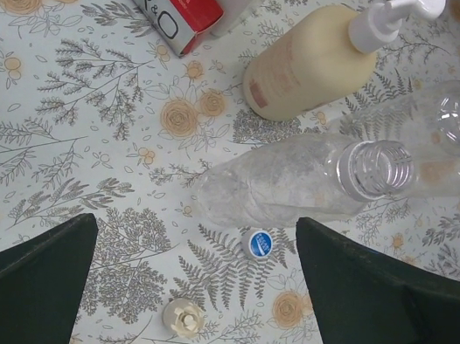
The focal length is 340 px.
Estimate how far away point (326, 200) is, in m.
0.191
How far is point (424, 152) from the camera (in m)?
0.313
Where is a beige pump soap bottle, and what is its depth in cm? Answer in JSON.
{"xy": [322, 60], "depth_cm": 27.1}
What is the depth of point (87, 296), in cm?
30.5
